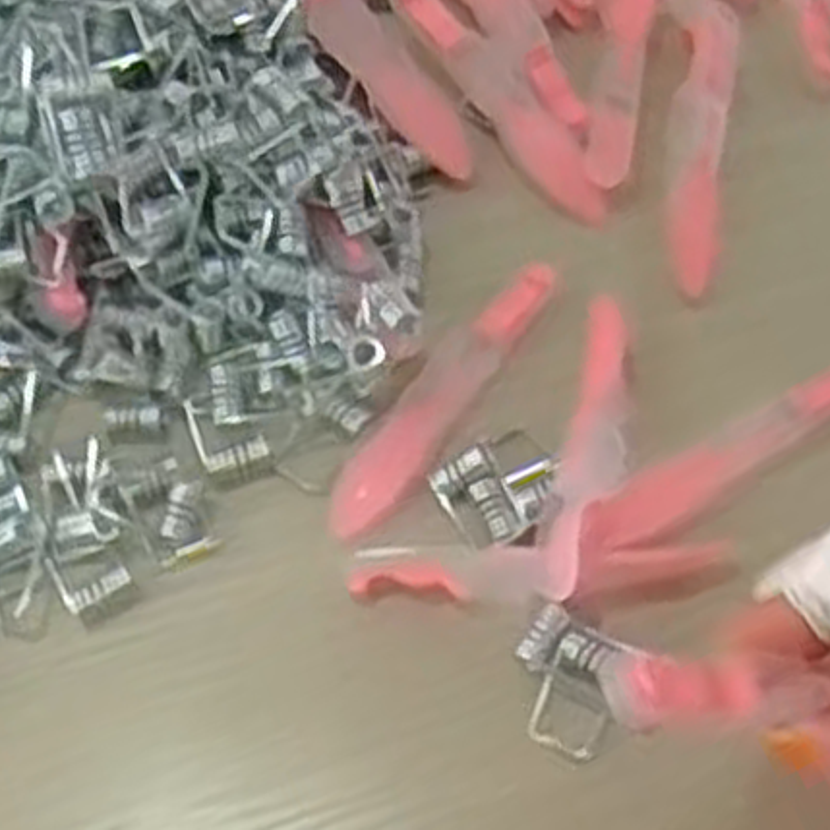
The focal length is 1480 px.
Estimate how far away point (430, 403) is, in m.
0.328
